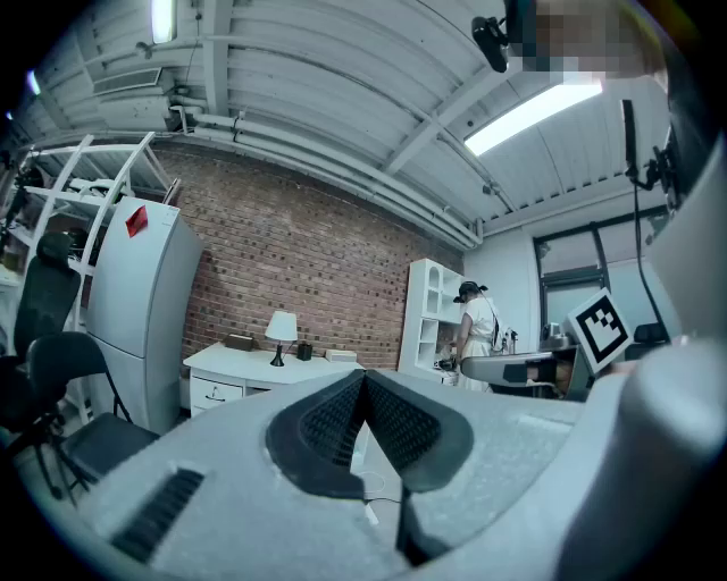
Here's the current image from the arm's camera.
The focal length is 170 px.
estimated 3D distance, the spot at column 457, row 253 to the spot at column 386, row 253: 1.60 m
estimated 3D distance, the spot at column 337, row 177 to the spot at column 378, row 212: 0.65 m
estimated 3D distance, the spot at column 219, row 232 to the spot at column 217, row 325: 0.78 m
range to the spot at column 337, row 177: 1.60 m
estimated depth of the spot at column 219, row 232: 1.17 m
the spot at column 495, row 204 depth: 2.05 m
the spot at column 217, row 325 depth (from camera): 1.11 m
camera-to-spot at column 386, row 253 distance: 1.99 m
